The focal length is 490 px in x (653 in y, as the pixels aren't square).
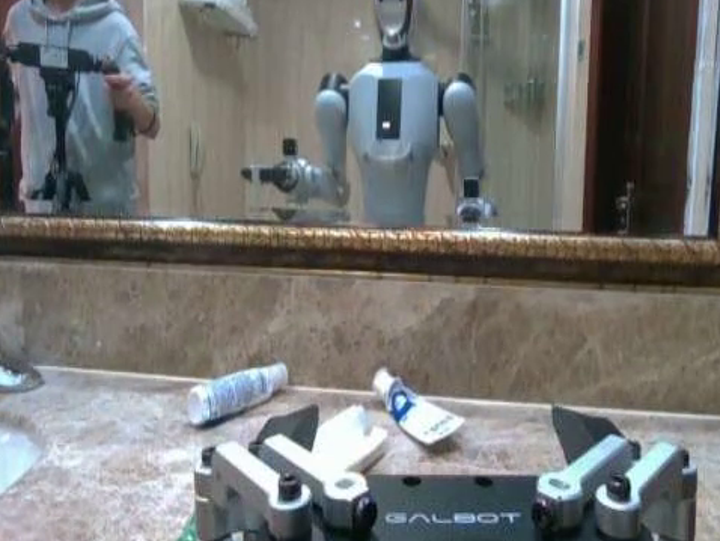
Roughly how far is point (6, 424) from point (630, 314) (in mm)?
822

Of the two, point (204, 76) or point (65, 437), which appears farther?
point (204, 76)

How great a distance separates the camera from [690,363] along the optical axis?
606mm

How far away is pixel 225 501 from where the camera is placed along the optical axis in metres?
0.164

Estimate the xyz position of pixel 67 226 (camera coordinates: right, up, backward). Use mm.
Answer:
(-422, 48, -753)

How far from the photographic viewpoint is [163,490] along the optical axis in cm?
50.3

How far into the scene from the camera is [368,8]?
2.458 metres

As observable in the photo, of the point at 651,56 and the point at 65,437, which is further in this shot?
the point at 651,56

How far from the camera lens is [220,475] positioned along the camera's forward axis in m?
0.158

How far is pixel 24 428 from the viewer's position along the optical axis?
2.151 feet

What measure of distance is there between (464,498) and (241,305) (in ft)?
2.077

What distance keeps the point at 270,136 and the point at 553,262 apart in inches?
84.34

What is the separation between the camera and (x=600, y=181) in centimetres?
142.7

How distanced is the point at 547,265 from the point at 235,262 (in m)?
0.438

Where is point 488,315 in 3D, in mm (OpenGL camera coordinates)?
(177, -46, -656)

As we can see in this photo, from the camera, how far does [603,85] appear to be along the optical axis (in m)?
1.407

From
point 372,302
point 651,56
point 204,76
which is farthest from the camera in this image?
point 204,76

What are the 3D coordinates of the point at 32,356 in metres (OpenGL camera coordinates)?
(-0.502, -0.099, -0.807)

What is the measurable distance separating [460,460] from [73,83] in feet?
4.756

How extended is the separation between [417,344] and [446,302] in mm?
60

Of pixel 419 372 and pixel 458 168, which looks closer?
pixel 419 372

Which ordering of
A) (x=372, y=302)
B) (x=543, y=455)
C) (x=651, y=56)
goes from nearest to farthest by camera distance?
(x=543, y=455) < (x=372, y=302) < (x=651, y=56)

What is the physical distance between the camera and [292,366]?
724mm
